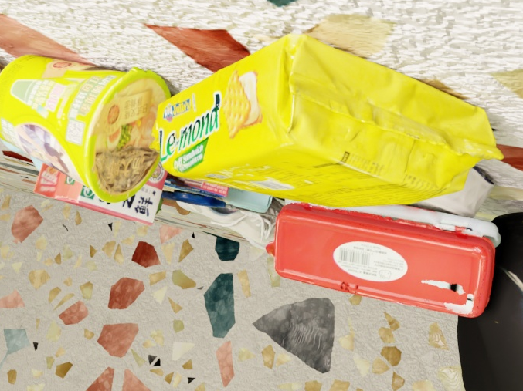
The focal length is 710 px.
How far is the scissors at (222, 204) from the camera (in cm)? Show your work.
Opposite edges: (161, 197), (272, 202)
Actual size across the line of sight ≈ 13.9 cm
Size in pixels = √((272 - 161)² + (202 - 197)²) = 111 px
Depth = focal length · actual size / size in pixels = 710 · 13.9 / 111 = 88.9 cm
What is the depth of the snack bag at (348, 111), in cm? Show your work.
Opposite edges: (181, 91), (500, 158)
Actual size across the line of sight ≈ 23.7 cm
Size in pixels = √((500 - 181)² + (158 - 91)²) = 326 px
Depth = focal length · actual size / size in pixels = 710 · 23.7 / 326 = 51.6 cm
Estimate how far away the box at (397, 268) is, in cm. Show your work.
Opposite edges: (276, 226), (493, 273)
Actual size across the line of sight ≈ 21.2 cm
Size in pixels = √((493 - 276)² + (273 - 226)²) = 222 px
Depth = focal length · actual size / size in pixels = 710 · 21.2 / 222 = 67.8 cm
